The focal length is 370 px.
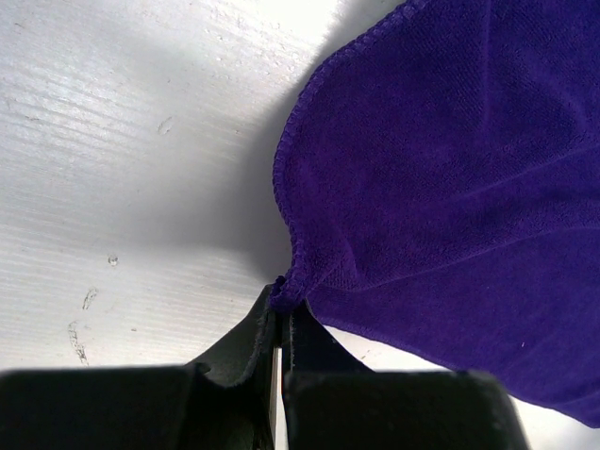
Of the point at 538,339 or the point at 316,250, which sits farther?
the point at 538,339

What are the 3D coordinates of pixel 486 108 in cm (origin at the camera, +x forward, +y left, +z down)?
(16.0, -8.2, -5.1)

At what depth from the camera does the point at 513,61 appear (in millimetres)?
154

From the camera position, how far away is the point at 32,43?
0.113m

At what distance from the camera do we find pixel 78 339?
0.168 meters

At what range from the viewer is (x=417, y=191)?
0.571 feet

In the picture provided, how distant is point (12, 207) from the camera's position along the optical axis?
0.438ft

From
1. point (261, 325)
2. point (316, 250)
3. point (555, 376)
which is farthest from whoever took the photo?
point (555, 376)

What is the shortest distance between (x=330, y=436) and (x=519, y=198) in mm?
202

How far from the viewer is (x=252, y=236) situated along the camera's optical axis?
0.547ft

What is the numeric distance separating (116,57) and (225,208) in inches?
2.63

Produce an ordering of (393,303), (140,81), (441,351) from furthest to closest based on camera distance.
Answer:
(441,351) → (393,303) → (140,81)

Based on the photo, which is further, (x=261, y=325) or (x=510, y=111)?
(x=510, y=111)

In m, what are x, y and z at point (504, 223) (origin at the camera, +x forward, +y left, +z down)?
(0.191, -0.108, -0.001)

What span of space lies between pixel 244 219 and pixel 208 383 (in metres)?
0.124

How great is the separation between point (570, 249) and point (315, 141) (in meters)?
0.196

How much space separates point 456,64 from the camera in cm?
14.6

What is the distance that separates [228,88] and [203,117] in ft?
0.047

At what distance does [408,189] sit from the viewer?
0.172 meters

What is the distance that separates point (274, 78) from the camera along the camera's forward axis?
137 millimetres

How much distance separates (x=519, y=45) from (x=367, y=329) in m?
0.158

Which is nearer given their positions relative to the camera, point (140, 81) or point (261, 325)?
point (261, 325)

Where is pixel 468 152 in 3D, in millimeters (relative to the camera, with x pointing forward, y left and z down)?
(169, -78, -34)
